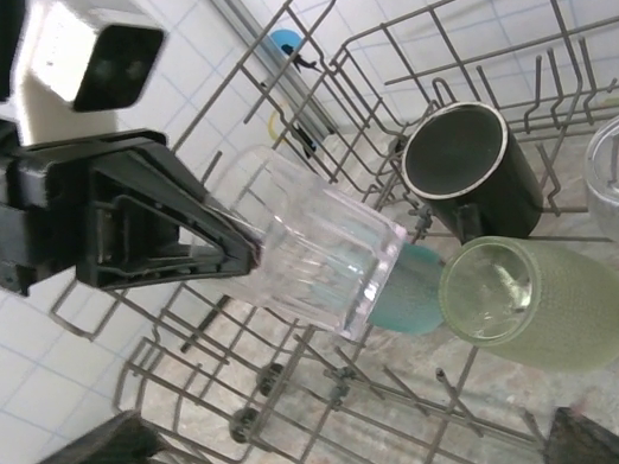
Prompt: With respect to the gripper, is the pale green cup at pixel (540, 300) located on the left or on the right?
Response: Right

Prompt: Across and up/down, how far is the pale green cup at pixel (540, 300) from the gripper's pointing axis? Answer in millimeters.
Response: Right: 96 mm and down: 42 mm

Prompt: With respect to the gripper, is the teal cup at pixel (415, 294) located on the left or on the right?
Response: Right

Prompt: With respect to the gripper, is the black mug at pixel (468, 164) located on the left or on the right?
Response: Right

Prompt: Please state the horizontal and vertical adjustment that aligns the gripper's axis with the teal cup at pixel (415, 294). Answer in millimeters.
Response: Right: 56 mm and down: 106 mm

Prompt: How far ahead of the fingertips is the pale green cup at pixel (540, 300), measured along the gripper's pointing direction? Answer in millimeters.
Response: 127 mm

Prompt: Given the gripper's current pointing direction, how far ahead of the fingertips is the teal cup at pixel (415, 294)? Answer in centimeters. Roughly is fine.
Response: 25 cm

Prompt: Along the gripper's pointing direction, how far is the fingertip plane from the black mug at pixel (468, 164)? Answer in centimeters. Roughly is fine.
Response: 25 cm

